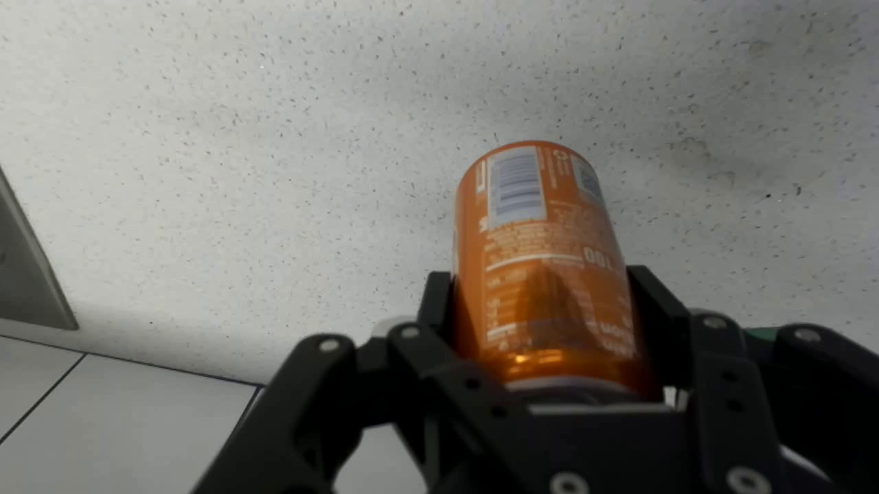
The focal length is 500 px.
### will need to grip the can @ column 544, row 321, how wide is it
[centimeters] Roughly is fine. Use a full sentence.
Measured across, the can @ column 544, row 321 comes to 5 centimeters.

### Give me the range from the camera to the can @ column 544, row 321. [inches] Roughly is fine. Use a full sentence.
The distance between the lens and the can @ column 544, row 321 is 5 inches.

